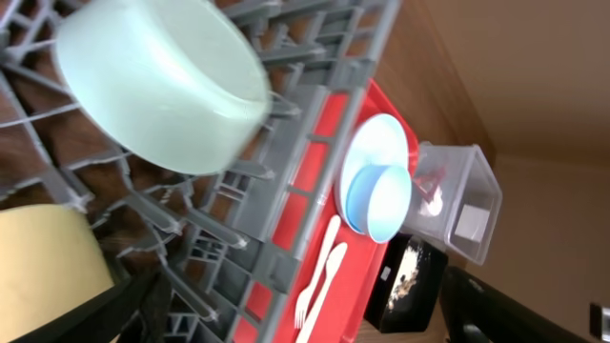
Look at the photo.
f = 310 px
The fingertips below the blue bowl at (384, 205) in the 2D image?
Yes
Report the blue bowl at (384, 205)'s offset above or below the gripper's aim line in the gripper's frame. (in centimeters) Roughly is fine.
Down by 19 cm
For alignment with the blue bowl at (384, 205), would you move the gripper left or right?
Right
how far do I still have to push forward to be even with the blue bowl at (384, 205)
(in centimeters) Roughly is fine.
Around 35 cm
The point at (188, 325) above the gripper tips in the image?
No
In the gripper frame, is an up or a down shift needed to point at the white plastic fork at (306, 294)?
Down
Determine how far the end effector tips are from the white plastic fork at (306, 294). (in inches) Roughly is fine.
Around 14 in
